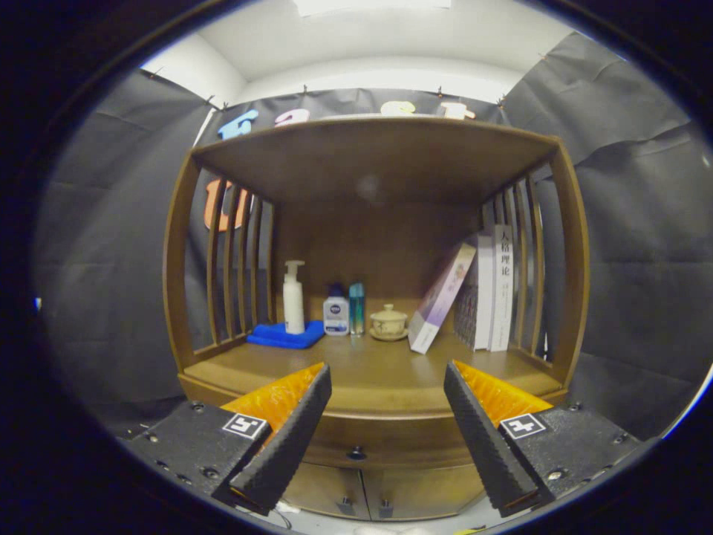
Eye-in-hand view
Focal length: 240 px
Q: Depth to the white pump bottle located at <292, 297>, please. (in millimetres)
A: It's about 502 millimetres away.
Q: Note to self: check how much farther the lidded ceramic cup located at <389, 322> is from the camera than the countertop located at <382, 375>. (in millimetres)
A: Just about 155 millimetres.
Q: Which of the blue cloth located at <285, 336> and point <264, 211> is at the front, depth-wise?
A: Pretty sure it's the blue cloth located at <285, 336>.
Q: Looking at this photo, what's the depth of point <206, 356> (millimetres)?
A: That's 312 millimetres.
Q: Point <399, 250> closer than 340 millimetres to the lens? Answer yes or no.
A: No
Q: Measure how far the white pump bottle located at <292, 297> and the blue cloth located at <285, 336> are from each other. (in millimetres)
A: Best guess: 101 millimetres.
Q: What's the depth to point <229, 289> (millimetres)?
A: Maybe 402 millimetres.
